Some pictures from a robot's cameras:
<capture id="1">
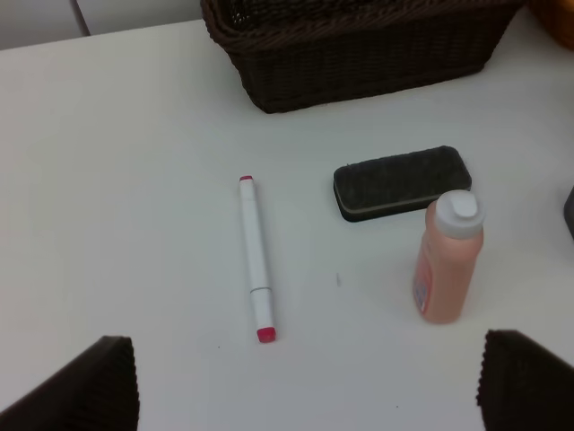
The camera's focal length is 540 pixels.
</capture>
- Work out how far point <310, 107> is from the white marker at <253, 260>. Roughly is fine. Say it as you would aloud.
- Nineteen centimetres
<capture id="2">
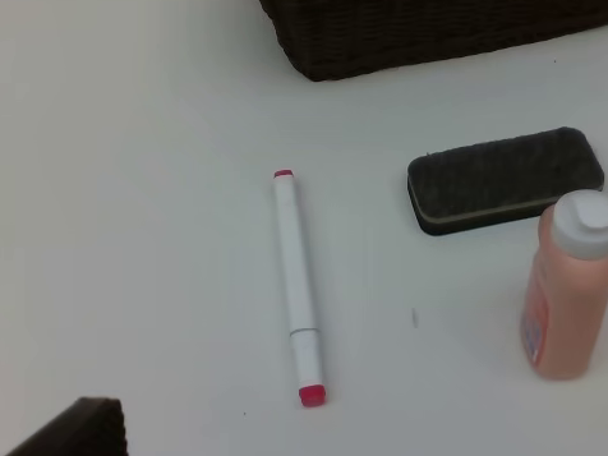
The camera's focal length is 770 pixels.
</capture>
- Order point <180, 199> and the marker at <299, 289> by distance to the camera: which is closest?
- The marker at <299, 289>
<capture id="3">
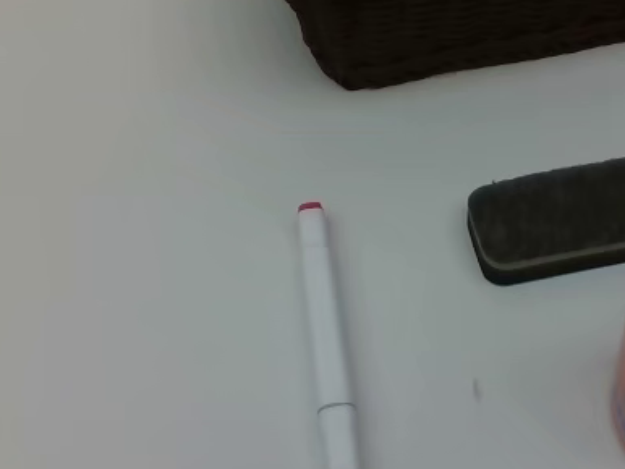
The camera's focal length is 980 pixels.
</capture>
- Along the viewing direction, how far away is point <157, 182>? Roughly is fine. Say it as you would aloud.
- Fifty-one centimetres
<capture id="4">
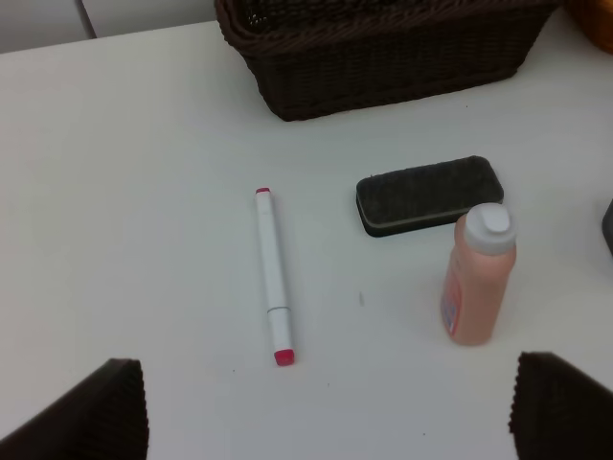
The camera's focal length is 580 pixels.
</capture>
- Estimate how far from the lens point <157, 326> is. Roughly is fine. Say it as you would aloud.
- Forty-two centimetres
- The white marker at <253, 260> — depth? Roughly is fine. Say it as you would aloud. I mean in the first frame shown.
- Forty-two centimetres
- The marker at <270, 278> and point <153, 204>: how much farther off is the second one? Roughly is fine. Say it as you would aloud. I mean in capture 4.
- Seven centimetres
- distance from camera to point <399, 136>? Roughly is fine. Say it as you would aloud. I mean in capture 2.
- Fifty centimetres
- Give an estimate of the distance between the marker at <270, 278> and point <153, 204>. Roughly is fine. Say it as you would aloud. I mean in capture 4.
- Fourteen centimetres
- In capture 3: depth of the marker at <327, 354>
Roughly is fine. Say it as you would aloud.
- Forty-one centimetres
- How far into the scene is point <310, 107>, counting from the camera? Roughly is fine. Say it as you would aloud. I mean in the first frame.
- Fifty-four centimetres
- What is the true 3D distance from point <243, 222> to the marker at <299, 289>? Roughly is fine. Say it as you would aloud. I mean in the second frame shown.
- Seven centimetres
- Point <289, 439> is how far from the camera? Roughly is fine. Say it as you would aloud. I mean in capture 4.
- Thirty-six centimetres
